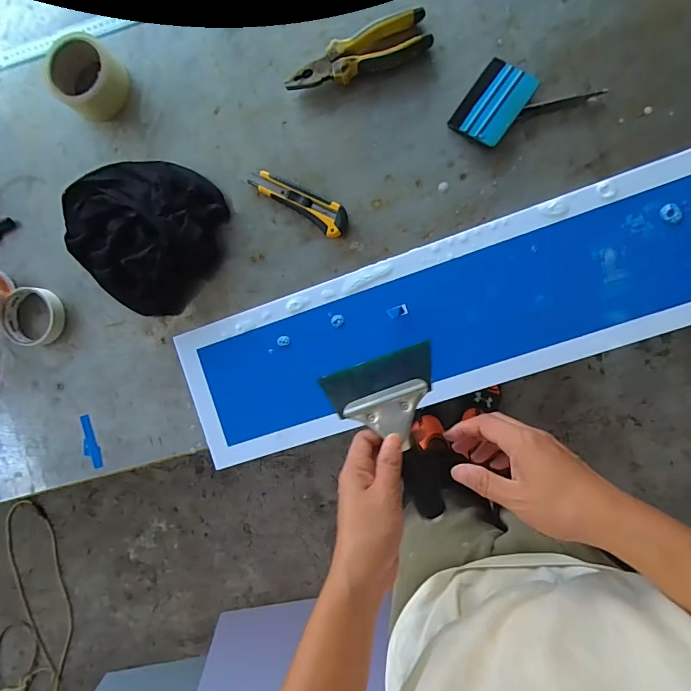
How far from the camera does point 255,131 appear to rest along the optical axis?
60.2 centimetres

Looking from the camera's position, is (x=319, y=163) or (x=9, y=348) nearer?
(x=319, y=163)

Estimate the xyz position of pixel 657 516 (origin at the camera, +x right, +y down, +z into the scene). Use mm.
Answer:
(227, 125, 319)

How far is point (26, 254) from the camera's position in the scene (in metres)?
0.656

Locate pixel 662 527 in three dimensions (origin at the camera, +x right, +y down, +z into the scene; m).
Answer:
(0.226, 0.130, 0.312)

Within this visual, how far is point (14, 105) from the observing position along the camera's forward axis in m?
0.647

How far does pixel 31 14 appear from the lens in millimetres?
637

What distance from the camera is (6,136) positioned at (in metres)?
0.652

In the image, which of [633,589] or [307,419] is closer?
[633,589]

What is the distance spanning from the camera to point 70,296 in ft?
2.137

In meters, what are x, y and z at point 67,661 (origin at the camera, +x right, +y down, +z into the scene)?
(-0.934, 1.063, 1.460)

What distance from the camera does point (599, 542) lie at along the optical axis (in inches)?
12.87

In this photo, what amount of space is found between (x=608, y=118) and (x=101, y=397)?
2.571 feet

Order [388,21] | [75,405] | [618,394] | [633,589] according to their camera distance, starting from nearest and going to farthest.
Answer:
1. [633,589]
2. [388,21]
3. [75,405]
4. [618,394]

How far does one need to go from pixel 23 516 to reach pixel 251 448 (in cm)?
142.4

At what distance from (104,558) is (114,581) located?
90 mm

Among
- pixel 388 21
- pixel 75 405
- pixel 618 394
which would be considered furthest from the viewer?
pixel 618 394

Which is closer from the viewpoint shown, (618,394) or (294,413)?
(294,413)

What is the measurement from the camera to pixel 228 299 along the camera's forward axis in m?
0.623

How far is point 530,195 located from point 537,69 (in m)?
0.157

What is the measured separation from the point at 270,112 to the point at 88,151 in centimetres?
27.7

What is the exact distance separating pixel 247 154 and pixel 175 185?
0.352 ft

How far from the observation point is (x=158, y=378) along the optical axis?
0.637 meters
